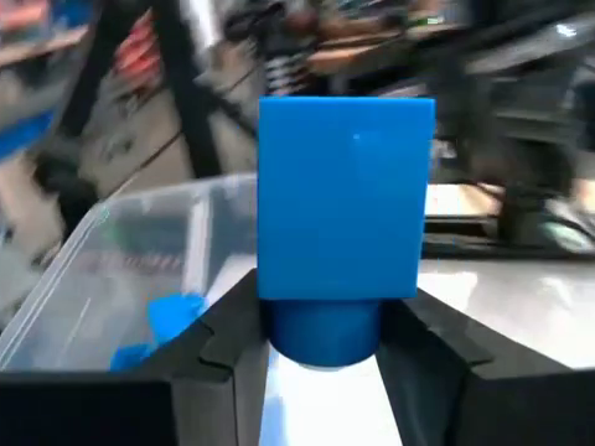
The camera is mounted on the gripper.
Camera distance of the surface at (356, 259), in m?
That's 0.079 metres.
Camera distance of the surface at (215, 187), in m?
That's 0.479 metres.
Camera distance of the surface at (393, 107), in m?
That's 0.072 metres.
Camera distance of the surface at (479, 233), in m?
That's 0.482 metres.
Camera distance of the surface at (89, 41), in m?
That's 0.520 metres.
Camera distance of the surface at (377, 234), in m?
That's 0.078 metres.
